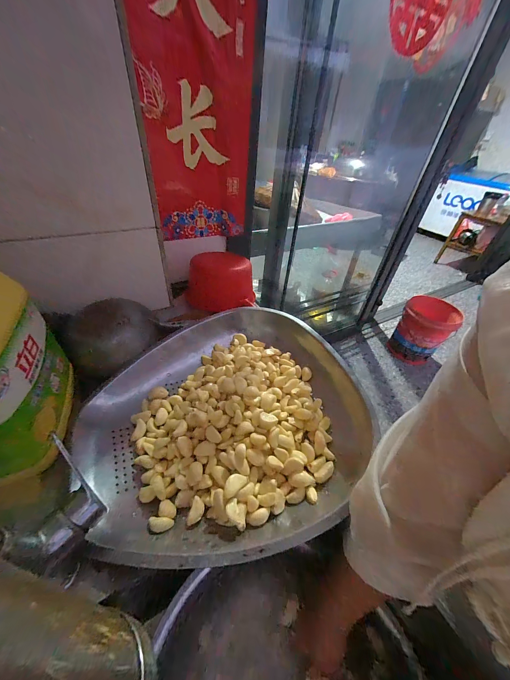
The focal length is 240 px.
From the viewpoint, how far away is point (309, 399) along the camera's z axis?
419mm

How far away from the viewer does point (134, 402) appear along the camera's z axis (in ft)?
1.399

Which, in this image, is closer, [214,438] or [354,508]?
[354,508]

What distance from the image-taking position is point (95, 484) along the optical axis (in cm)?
32.7

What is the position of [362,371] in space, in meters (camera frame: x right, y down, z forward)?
(0.663, 0.194, 1.499)

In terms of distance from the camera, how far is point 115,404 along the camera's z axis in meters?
0.410

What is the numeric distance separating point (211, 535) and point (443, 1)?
1649mm

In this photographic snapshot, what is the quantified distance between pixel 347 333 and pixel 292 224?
0.899 m

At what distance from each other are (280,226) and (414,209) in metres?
0.843

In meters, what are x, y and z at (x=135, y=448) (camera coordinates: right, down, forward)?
(-0.183, 0.167, 0.376)

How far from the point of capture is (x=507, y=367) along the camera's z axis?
0.438 feet

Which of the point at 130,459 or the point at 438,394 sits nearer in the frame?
the point at 438,394

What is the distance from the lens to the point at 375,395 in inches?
55.05

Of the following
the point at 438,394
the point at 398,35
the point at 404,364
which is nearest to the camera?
the point at 438,394

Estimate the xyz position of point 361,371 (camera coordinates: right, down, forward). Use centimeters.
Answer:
(65.6, 19.2, 150.0)

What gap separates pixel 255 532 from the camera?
280 mm

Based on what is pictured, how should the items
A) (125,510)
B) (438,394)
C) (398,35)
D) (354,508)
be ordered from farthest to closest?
1. (398,35)
2. (125,510)
3. (354,508)
4. (438,394)

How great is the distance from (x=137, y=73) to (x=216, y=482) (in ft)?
2.350

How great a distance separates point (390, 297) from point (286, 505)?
7.617 feet

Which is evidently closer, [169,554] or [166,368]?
[169,554]

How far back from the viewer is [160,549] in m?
0.271

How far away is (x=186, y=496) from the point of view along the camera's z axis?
325mm

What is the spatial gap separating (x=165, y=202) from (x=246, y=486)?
2.090ft
